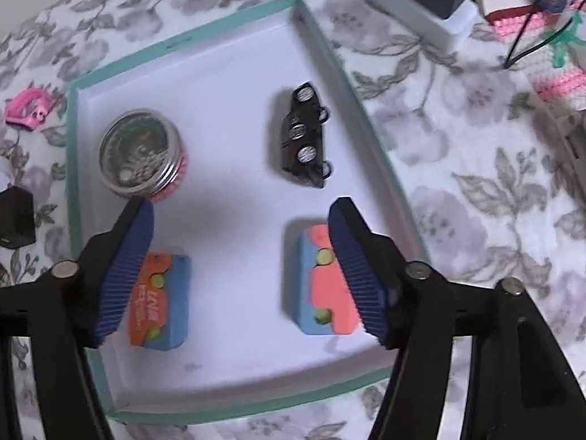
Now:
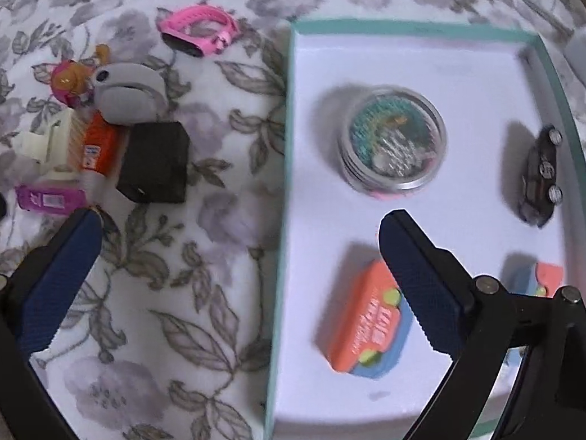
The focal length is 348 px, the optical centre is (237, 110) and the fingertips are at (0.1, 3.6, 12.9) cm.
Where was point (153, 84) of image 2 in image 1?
out of view
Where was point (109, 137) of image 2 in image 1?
out of view
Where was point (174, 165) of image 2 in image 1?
[19, 217]
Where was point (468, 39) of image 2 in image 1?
[223, 32]
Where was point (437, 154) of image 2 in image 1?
[169, 154]
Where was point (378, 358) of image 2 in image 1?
[161, 332]
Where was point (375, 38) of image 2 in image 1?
[139, 68]
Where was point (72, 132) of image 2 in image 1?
out of view
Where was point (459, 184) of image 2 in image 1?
[221, 170]
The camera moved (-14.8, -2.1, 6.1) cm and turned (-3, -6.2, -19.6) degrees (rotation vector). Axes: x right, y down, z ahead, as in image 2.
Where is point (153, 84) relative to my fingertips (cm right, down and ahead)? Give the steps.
Same point in image 1: out of view, so can't triangulate
Estimated depth ≈ 23.9 cm
Right of the camera = (x - centre x) * depth / focal length = (153 - 237) * 23.9 / 348 = -5.8 cm
Down from the camera = (y - centre y) * depth / focal length = (84 - 110) * 23.9 / 348 = -1.8 cm
Offset = (right, down, depth) - fingertips = (-5.8, -1.8, 23.9) - (0.1, 3.6, 12.9) = (-5.9, -5.4, 11.0) cm
Between the fingers? no
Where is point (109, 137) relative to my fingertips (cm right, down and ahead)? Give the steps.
Same point in image 1: out of view, so can't triangulate
Estimated depth ≈ 24.9 cm
Right of the camera ≈ -9.7 cm
Down from the camera ≈ 2.0 cm
Offset = (right, down, depth) - fingertips = (-9.7, 2.0, 24.9) - (0.1, 3.6, 12.9) = (-9.8, -1.6, 12.0) cm
Between the fingers? no
